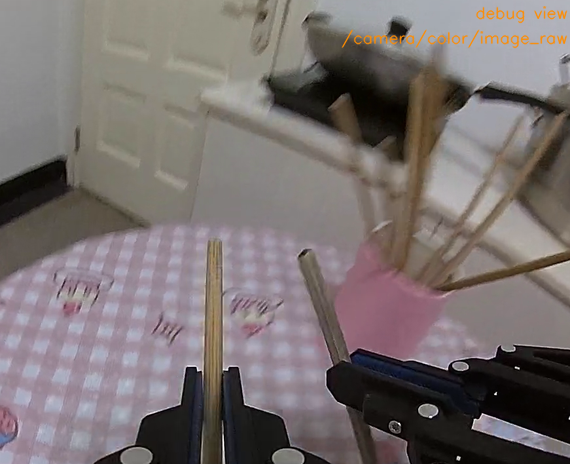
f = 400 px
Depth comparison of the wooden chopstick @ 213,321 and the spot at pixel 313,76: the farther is the spot at pixel 313,76.
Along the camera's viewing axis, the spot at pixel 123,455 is 6.9cm out.
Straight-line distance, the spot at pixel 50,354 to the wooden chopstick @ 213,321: 19.7cm.
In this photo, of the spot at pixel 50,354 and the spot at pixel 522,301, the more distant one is the spot at pixel 522,301.
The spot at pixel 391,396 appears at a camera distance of 13.2cm.
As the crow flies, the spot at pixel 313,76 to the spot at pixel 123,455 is 73.2cm.
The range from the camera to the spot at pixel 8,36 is 107.6cm.
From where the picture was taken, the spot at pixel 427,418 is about 11.2cm away.
